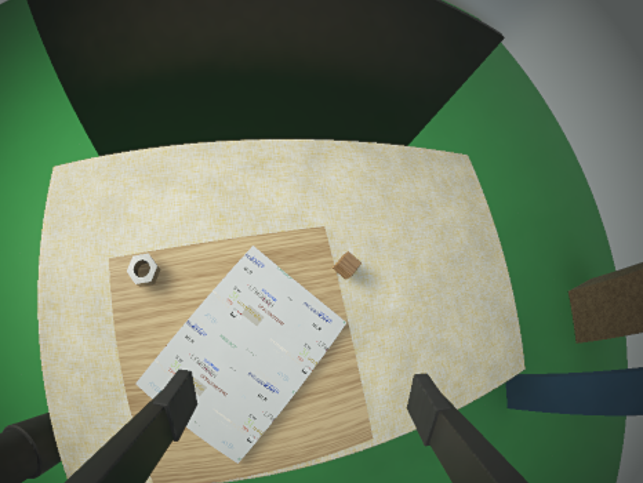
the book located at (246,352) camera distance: 0.342 m
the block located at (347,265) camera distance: 0.406 m
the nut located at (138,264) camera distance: 0.334 m
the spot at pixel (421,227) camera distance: 0.509 m
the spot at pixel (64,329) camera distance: 0.277 m
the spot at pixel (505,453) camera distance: 1.155 m
